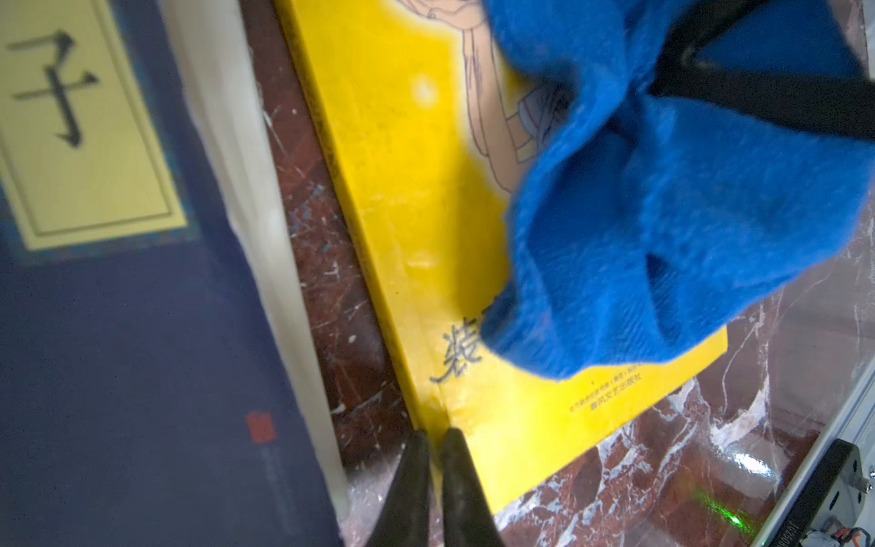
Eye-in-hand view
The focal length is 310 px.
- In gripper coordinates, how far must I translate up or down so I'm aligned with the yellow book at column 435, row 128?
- Move 8 centimetres up.
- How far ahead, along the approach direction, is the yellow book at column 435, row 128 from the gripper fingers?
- 3 centimetres more.
